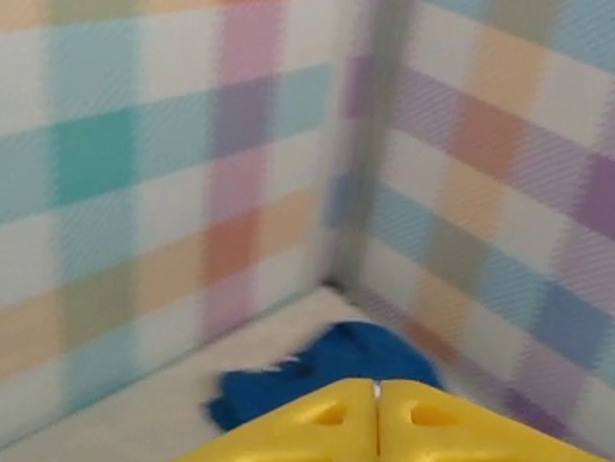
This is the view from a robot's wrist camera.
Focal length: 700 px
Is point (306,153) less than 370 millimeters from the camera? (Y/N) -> N
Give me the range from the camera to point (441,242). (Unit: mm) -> About 926 millimeters
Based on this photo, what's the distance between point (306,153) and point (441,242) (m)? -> About 0.217 meters
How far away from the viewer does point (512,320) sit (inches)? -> About 34.7 inches
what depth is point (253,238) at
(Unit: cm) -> About 89.1 centimeters
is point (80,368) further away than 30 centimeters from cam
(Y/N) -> Y
